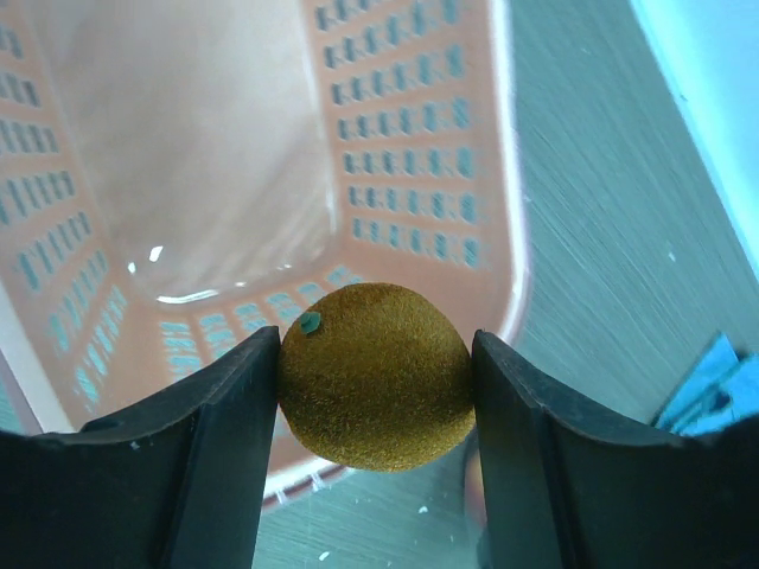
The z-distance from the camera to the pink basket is 10 in.
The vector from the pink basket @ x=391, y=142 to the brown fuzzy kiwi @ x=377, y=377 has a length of 7 in.
